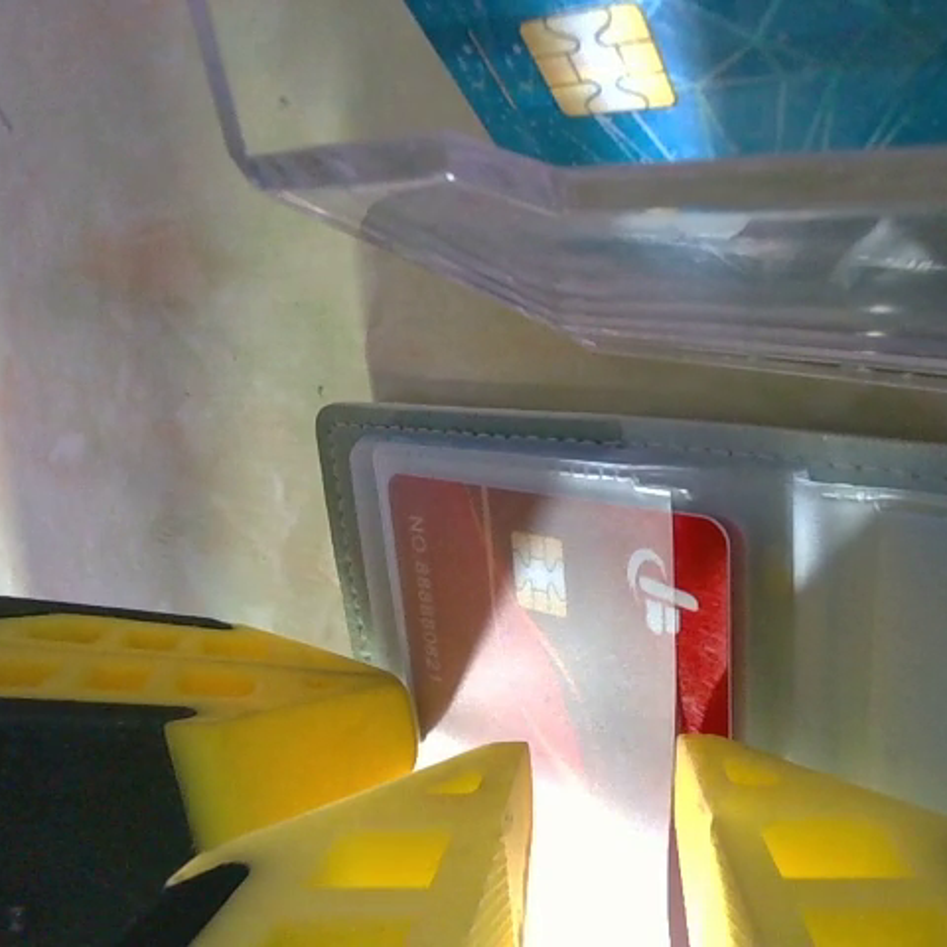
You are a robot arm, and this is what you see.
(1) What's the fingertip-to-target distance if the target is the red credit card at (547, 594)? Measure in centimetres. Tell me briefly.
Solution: I estimate 2.3 cm.
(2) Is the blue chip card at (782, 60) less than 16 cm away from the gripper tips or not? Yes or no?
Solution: Yes.
